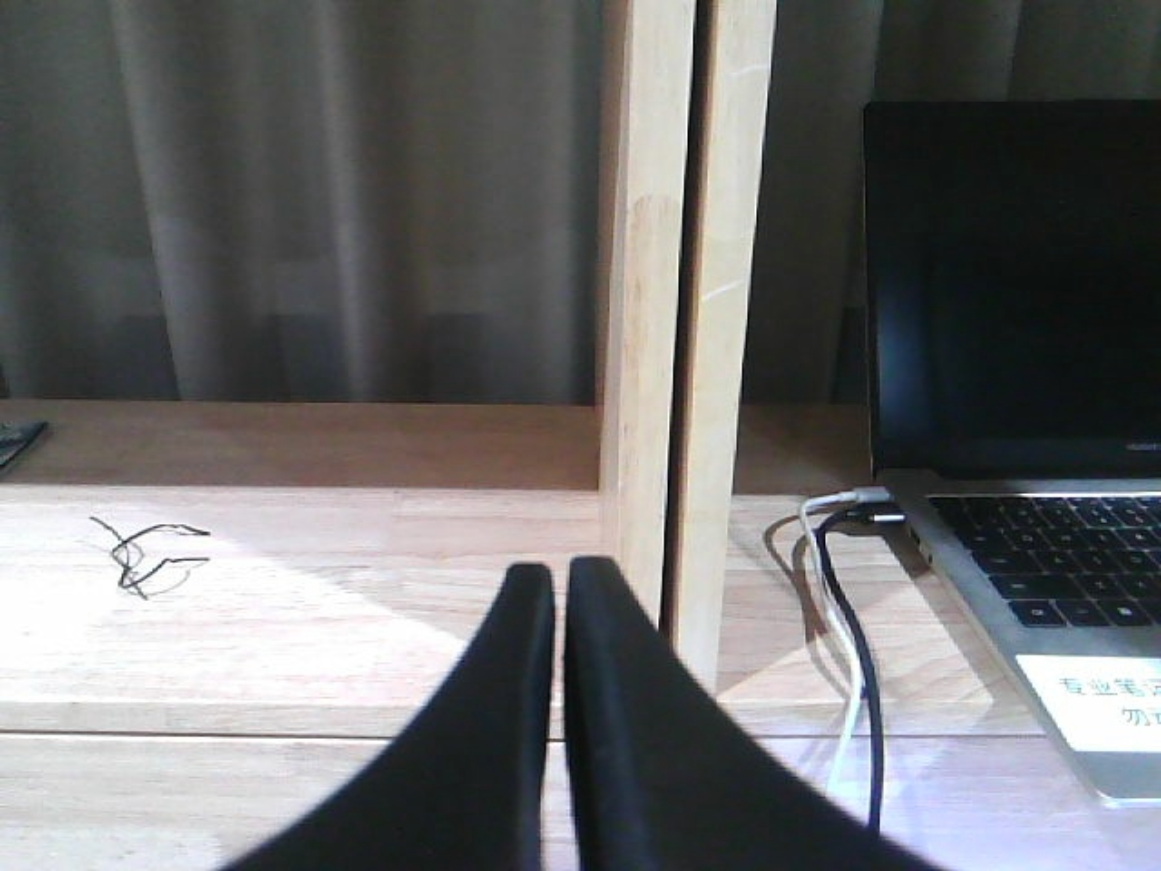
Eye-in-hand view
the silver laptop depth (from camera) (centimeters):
51.9
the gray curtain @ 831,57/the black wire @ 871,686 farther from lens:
gray curtain
